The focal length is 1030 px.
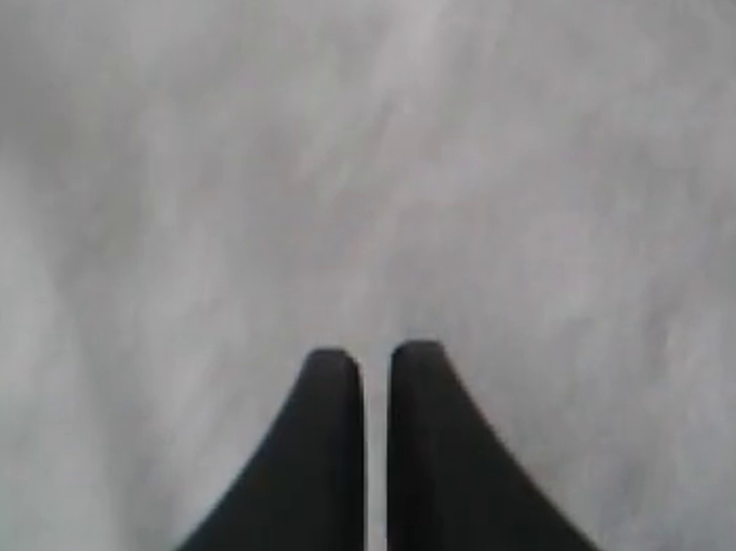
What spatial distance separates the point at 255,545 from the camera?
8.0cm

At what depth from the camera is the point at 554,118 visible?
0.137 meters

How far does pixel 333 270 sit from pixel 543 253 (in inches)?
1.27

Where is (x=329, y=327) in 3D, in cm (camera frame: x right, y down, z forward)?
(-0.6, 0.8, 15.8)

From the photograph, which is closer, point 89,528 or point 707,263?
point 707,263

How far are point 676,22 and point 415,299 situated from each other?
0.173ft

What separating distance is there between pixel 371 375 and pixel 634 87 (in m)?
0.054

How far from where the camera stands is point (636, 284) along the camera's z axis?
137 millimetres

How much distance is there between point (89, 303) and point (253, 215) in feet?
0.118

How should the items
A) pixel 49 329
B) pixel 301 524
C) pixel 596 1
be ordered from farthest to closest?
pixel 49 329 → pixel 596 1 → pixel 301 524

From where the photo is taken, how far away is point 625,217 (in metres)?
0.136

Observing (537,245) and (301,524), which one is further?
(537,245)

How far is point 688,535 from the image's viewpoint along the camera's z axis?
0.463 feet

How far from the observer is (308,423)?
0.326ft

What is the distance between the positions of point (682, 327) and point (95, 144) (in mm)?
96

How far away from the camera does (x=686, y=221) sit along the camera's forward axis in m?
0.133

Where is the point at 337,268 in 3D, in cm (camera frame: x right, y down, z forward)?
(-0.5, -0.1, 15.5)

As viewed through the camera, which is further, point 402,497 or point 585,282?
point 585,282

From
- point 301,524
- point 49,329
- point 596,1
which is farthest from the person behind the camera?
point 49,329

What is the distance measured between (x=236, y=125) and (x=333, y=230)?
0.074 ft

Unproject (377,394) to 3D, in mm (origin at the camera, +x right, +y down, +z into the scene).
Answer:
(1, 12, 105)

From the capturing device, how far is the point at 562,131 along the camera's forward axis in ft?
0.450

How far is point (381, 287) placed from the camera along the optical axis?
0.153 m
